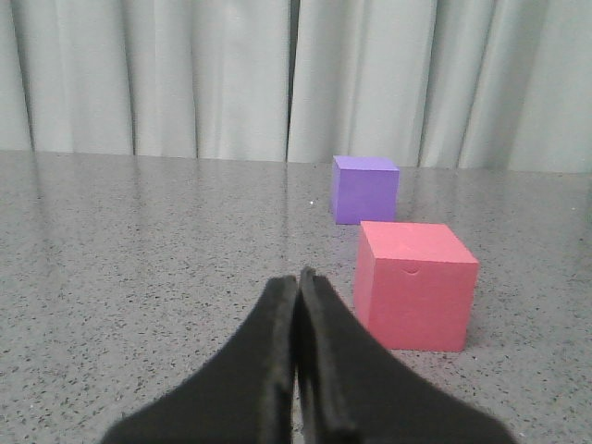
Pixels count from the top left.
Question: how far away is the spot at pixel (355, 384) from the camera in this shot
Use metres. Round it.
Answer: roughly 0.07 m

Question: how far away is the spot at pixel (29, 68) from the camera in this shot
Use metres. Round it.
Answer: roughly 0.69 m

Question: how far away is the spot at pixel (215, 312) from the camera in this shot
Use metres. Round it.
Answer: roughly 0.31 m

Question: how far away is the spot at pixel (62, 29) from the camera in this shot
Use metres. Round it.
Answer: roughly 0.66 m

